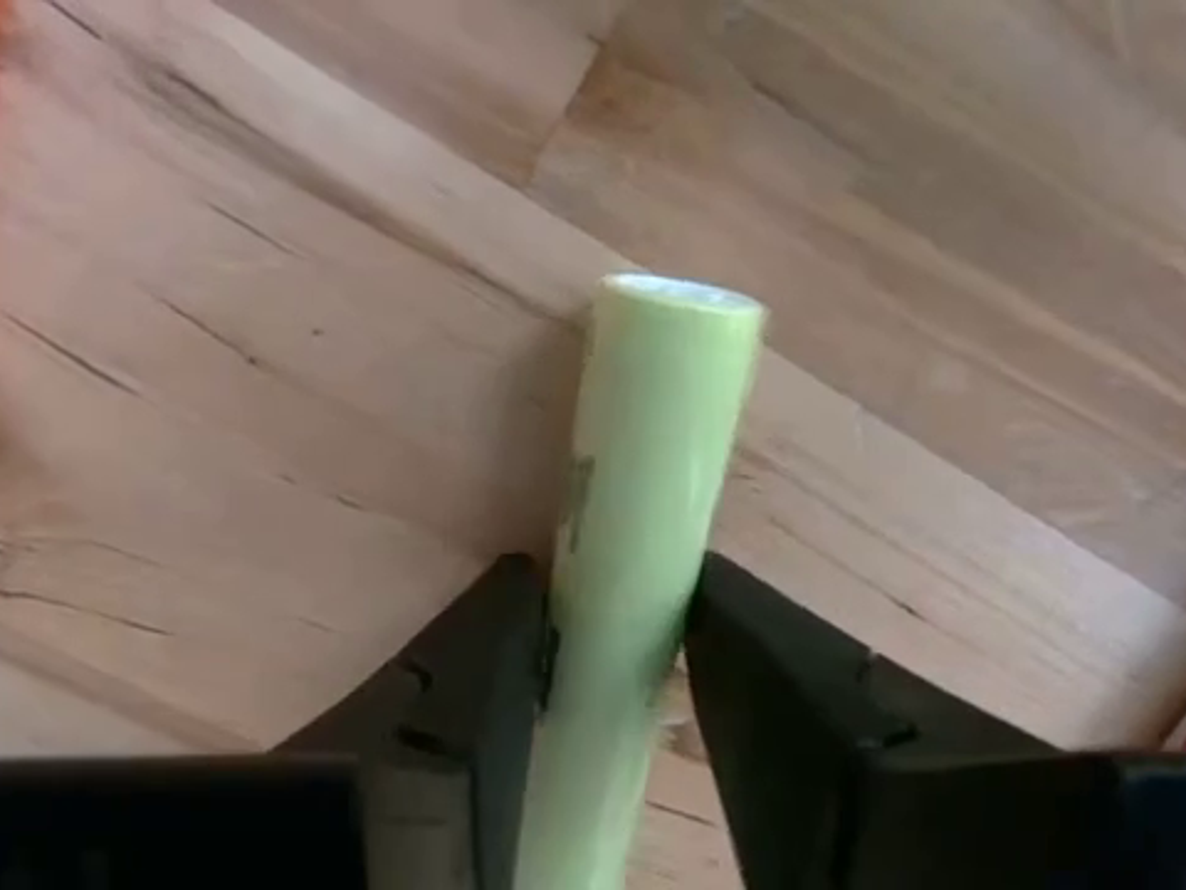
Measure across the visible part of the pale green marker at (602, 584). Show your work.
Real size ≈ 1.4 cm
Edge pixels: (554, 574), (685, 602)
Size in the image = sqrt((685 - 554)^2 + (602 - 574)^2) = 134 px
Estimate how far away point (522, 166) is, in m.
0.075
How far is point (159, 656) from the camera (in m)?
0.091
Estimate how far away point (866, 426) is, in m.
0.086
